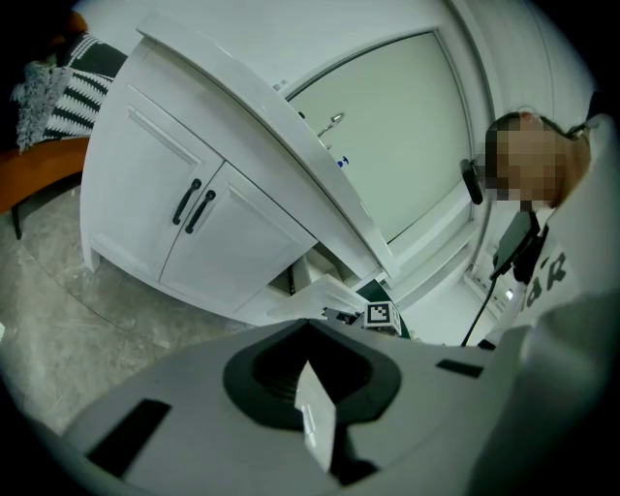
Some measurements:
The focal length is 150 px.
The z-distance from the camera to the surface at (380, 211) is 46.1 in.
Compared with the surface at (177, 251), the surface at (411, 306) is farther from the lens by 80.8 in.
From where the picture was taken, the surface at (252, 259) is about 14.8 in away.
